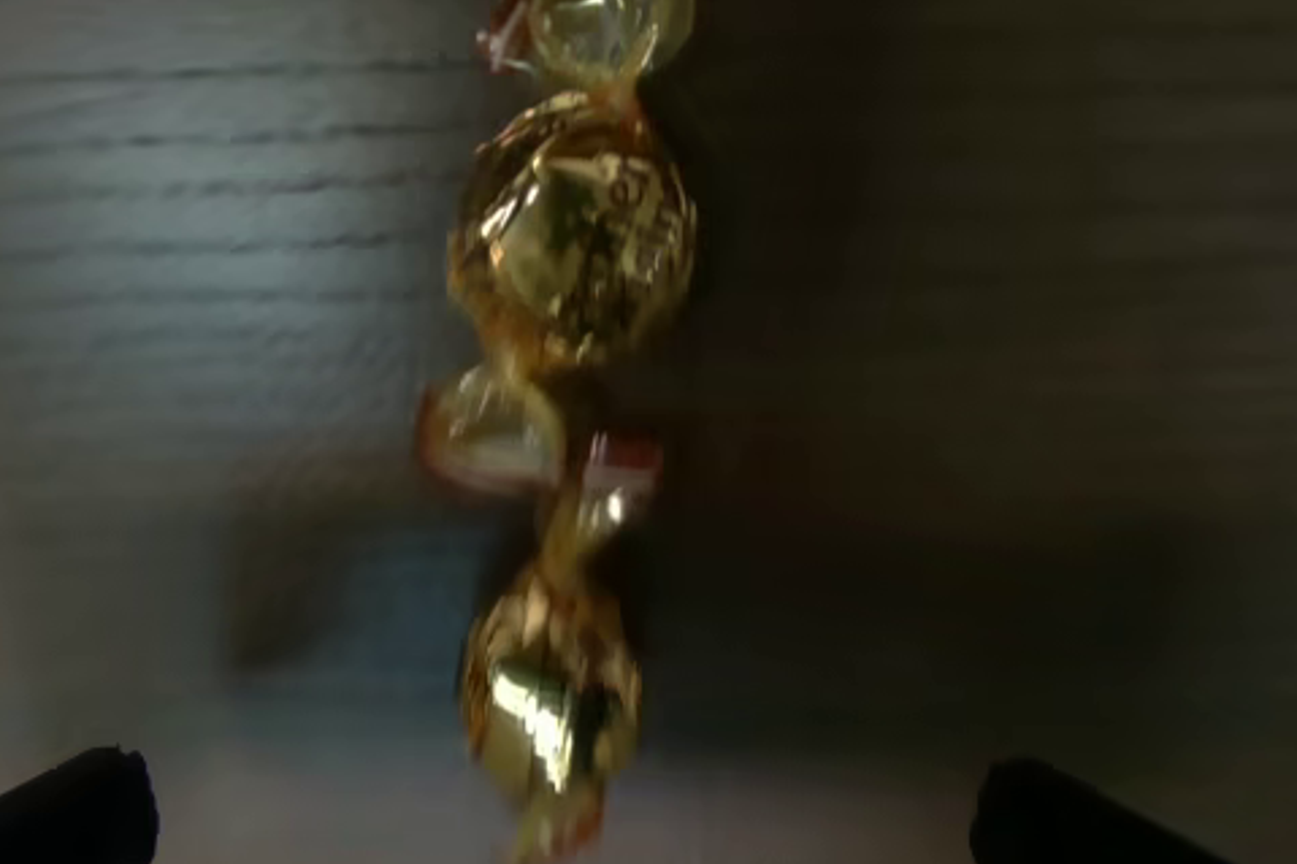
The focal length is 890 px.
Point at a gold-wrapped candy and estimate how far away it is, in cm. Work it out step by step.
Position in the image: (551, 667)
Endpoints: (467, 649), (634, 662)
Apparent size = sqrt((634 - 467)**2 + (662 - 649)**2) = 168 px
Actual size ~ 1.9 cm
Depth = focal length * actual size / apparent size = 890 * 1.9 / 168 = 10.1 cm
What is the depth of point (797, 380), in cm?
9.8
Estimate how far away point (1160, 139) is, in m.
0.090
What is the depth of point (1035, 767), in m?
0.091
